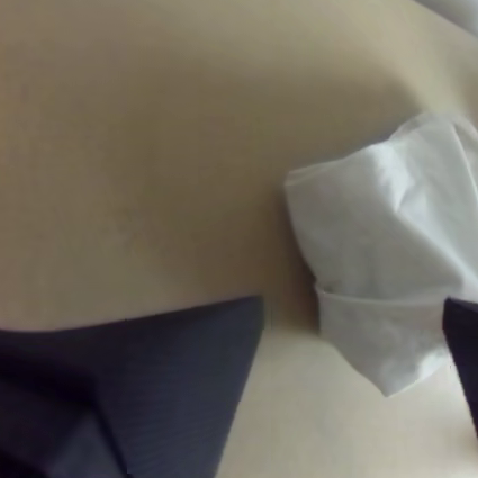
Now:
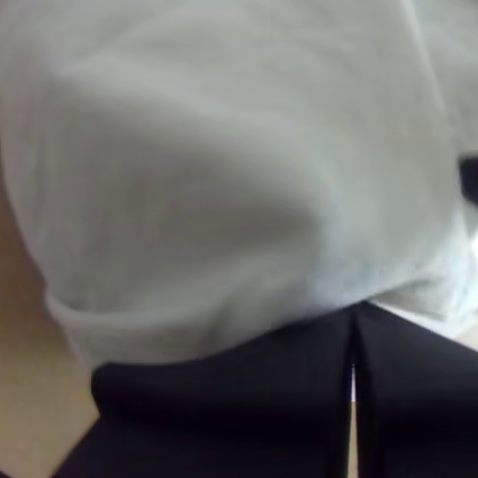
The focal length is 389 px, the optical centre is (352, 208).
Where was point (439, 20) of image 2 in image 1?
out of view
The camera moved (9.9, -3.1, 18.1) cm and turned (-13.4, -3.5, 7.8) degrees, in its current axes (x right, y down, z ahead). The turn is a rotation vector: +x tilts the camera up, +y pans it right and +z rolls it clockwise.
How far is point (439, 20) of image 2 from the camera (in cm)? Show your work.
Same point in image 1: out of view, so can't triangulate
Depth ~ 15.4 cm
